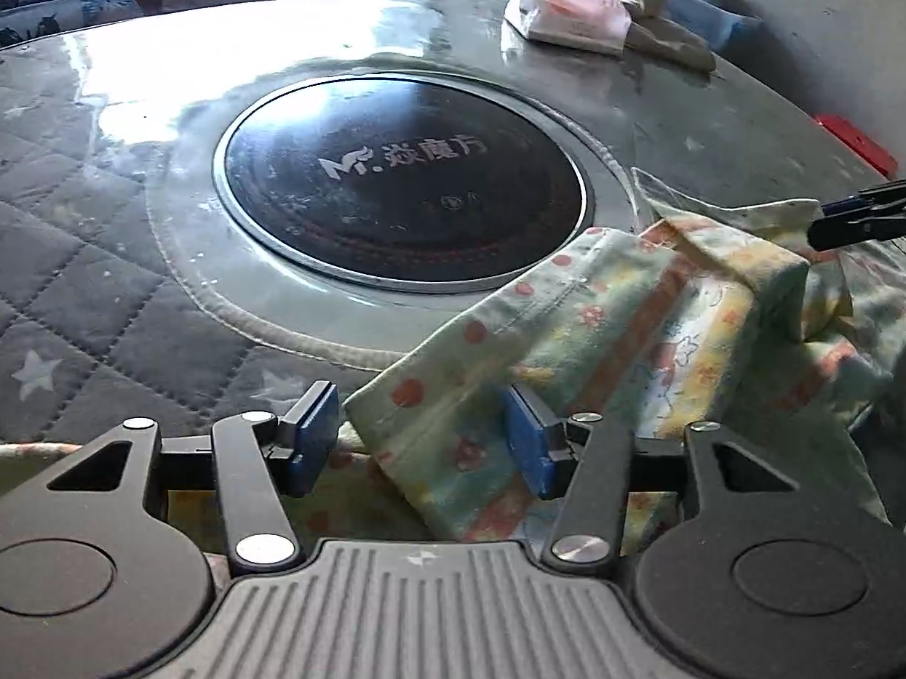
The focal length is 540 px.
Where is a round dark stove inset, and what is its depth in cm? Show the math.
Position in the image: (386, 180)
Opposite edges: (214, 173), (588, 192)
Apparent size = √((588 − 214)² + (192 − 173)²) = 374 px
Real size ≈ 23.1 cm
Depth = focal length × real size ÷ apparent size = 540 × 23.1 ÷ 374 = 33.4 cm
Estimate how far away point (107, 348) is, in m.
0.196
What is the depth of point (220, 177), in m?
0.295
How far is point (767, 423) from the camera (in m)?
0.204
